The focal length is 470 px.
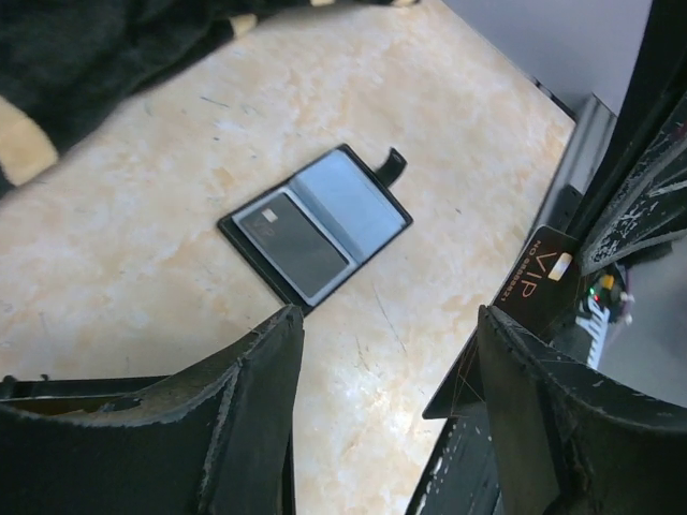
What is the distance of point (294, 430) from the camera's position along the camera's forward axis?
1.140 ft

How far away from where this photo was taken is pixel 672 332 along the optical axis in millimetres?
541

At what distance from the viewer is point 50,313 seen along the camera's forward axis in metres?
0.321

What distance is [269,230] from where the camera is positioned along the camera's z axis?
0.389 meters

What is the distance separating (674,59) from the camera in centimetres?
14.6

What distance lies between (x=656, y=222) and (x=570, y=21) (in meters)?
0.583

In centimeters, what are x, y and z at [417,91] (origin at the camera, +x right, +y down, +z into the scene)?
(8.6, -19.3, 53.4)

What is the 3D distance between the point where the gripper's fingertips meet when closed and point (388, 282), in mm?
277

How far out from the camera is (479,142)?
21.41 inches

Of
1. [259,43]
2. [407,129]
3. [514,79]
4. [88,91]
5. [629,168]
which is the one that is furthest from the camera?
[514,79]

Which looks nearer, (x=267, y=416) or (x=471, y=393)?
(x=267, y=416)

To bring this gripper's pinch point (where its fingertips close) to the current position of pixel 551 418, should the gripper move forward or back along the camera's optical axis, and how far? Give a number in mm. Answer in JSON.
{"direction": "back", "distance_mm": 70}

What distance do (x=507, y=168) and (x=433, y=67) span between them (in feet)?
0.511

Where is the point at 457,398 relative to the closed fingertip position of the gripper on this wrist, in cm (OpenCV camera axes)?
(2.8, 3.3, 2.1)

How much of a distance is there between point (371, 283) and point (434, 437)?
0.464 ft

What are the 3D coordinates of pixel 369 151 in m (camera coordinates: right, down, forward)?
(0.028, -0.108, 0.473)

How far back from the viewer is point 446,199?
489 mm

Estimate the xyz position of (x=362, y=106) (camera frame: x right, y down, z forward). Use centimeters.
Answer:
(2.1, -16.0, 49.3)

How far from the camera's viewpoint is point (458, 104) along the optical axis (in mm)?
555

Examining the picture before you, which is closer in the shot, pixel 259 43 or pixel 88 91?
pixel 88 91

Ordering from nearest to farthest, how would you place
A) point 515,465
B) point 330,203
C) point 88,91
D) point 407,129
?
1. point 515,465
2. point 88,91
3. point 330,203
4. point 407,129

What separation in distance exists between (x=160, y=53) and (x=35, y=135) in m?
0.114

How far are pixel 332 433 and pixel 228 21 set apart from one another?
0.370 meters

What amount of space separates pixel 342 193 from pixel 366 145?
78 mm

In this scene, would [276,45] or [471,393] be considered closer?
[471,393]

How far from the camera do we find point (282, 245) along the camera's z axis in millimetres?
388

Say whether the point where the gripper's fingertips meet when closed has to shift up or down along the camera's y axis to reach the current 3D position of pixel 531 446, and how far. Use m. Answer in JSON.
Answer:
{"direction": "down", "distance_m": 0.019}
